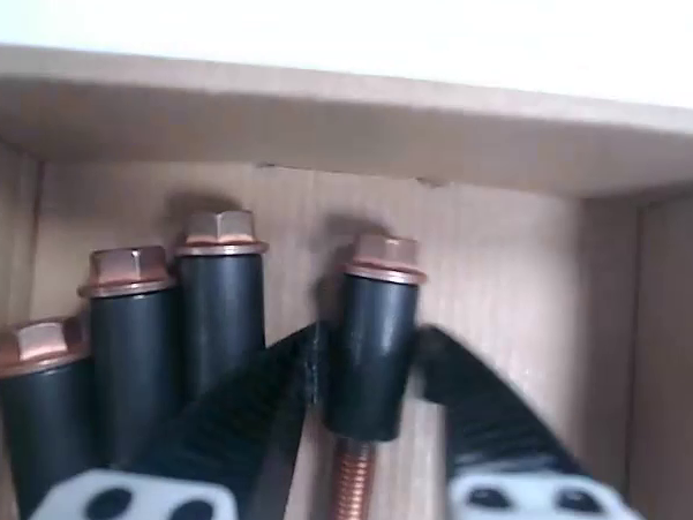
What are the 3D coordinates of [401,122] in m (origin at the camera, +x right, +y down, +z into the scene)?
(0.009, -0.021, 0.080)

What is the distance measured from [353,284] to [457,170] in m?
0.03

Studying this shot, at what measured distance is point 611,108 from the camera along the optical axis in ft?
0.24

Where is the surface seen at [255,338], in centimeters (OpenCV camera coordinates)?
(-1.9, 1.6, 10.7)

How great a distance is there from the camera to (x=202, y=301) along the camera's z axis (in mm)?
102

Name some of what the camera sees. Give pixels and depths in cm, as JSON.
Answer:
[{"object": "cardboard box", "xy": [331, 104], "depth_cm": 7.5}]

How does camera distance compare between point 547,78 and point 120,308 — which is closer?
point 120,308

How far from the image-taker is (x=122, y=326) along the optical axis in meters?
0.10

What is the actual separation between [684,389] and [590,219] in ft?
0.13

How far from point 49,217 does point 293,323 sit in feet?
0.19

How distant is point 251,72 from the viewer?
0.07 metres

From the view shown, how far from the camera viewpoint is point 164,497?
76 millimetres

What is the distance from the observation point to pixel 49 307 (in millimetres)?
116

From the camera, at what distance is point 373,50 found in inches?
4.70

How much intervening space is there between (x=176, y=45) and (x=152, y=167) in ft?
0.09

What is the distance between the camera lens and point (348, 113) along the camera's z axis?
0.08 m
